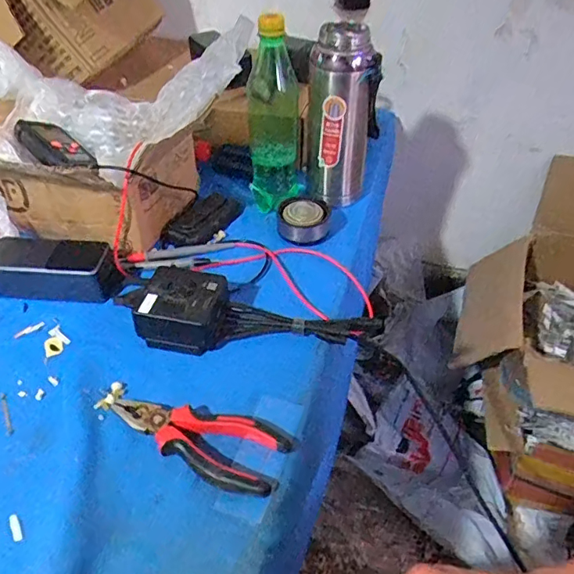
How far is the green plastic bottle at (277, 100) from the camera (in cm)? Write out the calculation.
Opposite edges: (267, 12), (274, 210)
True size parallel to the image plane ≈ 25.0 cm
Apparent size = √((274 - 267)² + (210 - 12)²) = 198 px
Focal length ≈ 510 px
Distance = focal length · true size / apparent size = 510 · 25.0 / 198 = 64.4 cm
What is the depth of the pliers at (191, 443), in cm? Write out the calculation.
Opposite edges: (110, 408), (295, 442)
True size parallel to the image plane ≈ 16.1 cm
Apparent size = √((295 - 110)² + (442 - 408)²) = 188 px
Distance = focal length · true size / apparent size = 510 · 16.1 / 188 = 43.7 cm
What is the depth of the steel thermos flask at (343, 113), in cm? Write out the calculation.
Opposite edges: (347, 21), (339, 206)
True size parallel to the image plane ≈ 23.8 cm
Apparent size = √((347 - 339)² + (206 - 21)²) = 185 px
Distance = focal length · true size / apparent size = 510 · 23.8 / 185 = 65.6 cm
